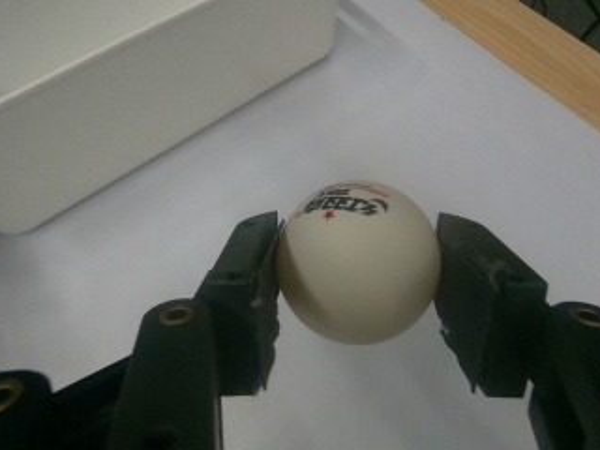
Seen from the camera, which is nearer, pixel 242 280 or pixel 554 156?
pixel 242 280

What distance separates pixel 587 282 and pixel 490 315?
219mm

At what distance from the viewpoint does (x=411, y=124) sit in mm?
291

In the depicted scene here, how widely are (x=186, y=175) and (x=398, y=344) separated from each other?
6.81 inches

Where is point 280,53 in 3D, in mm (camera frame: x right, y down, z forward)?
(-13, -116, 275)

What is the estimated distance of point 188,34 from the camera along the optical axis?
0.719 feet

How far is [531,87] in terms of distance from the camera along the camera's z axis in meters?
0.30

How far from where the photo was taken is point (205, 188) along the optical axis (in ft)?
0.90

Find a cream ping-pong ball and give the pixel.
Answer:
(357,265)

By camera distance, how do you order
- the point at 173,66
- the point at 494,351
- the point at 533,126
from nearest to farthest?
1. the point at 494,351
2. the point at 173,66
3. the point at 533,126

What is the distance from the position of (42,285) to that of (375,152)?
22.6 centimetres

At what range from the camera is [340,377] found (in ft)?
0.72

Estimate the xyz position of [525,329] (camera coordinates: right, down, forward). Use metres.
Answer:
(0.040, 0.018, 0.070)

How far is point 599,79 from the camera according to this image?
1.084ft

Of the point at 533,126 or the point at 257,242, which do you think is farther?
the point at 533,126

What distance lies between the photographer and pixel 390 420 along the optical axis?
0.690ft

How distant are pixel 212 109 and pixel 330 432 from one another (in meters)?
0.21

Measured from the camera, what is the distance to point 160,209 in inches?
10.52
